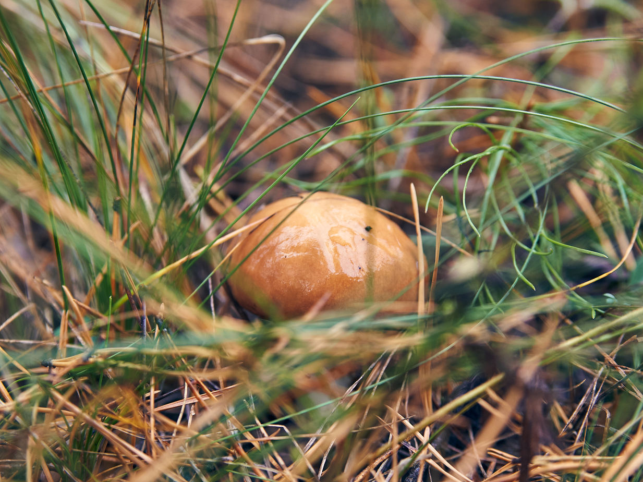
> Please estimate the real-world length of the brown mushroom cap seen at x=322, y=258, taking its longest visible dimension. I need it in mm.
~58 mm
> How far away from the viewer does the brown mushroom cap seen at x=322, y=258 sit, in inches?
~8.4 in
